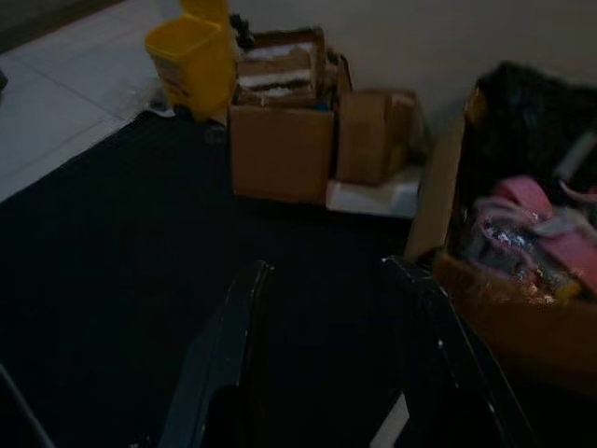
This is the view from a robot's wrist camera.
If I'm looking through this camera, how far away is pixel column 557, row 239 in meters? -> about 0.51 m
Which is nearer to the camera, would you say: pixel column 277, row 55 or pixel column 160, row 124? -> pixel column 277, row 55
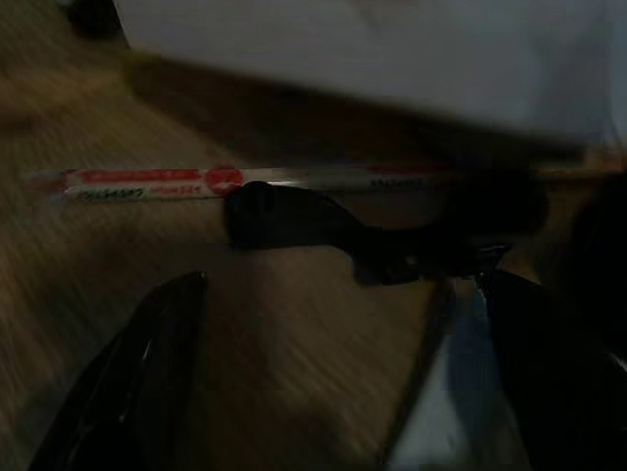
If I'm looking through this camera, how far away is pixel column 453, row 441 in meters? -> about 0.09 m
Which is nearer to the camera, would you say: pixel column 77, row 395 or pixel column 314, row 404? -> pixel column 77, row 395
